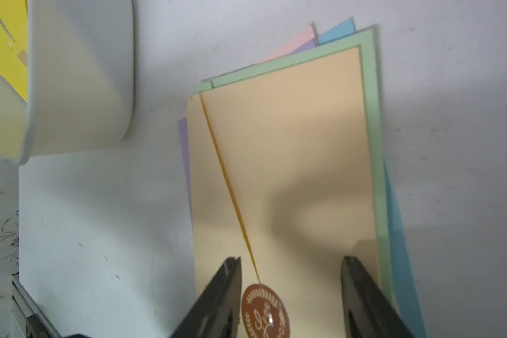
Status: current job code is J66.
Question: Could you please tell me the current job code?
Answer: The current job code is J66.

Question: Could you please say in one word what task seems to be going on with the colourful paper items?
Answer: Stacking

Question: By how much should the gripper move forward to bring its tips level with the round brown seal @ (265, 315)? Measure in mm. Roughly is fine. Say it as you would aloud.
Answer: Nine millimetres.

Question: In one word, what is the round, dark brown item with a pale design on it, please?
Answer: Seal

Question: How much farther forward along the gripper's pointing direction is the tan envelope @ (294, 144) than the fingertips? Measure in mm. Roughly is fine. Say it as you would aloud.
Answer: Thirty-six millimetres.

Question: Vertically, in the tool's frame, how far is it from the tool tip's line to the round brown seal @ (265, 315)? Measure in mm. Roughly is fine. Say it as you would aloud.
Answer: Down by forty-five millimetres.

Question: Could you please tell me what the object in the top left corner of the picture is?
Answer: It is a white container with something yellow inside.

